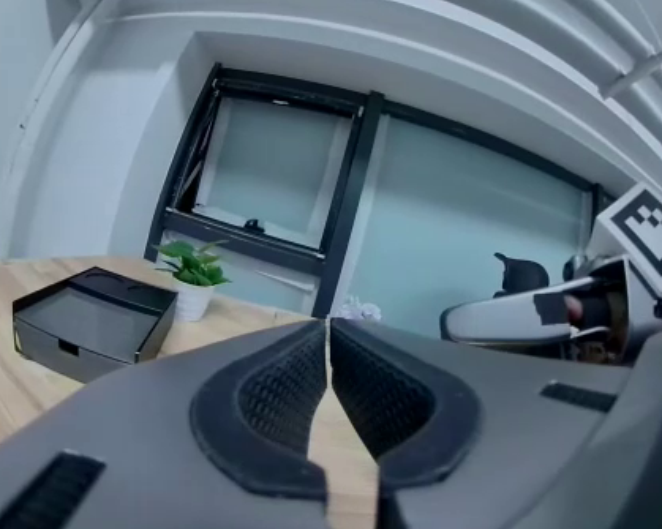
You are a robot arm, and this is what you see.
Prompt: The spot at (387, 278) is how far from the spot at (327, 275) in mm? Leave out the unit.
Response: 319

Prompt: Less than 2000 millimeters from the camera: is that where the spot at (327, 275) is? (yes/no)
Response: Yes.

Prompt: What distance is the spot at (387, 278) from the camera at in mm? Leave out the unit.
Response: 1189

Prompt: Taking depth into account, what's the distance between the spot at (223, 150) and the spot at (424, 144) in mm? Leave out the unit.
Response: 1123

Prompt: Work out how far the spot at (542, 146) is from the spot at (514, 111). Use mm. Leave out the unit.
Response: 377

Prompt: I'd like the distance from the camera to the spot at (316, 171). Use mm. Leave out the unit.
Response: 1202

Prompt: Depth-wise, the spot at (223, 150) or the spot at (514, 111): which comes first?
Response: spot at (514, 111)

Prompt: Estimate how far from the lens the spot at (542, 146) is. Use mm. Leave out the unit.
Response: 947

